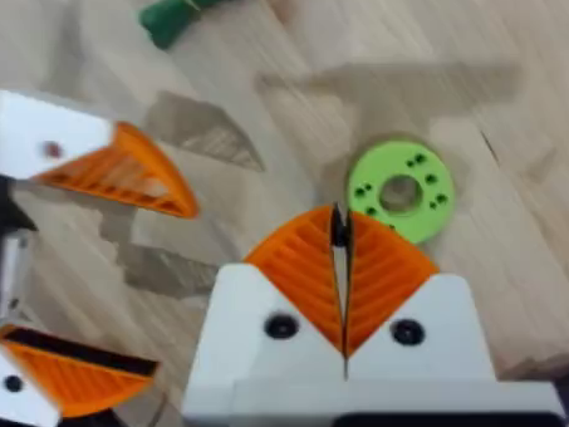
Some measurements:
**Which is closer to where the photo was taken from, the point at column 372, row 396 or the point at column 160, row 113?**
The point at column 372, row 396.

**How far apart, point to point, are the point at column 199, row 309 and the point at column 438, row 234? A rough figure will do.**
24 cm.

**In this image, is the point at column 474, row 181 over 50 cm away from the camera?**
No.

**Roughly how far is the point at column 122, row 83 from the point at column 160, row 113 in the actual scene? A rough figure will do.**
4 cm.

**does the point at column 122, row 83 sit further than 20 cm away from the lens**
Yes.

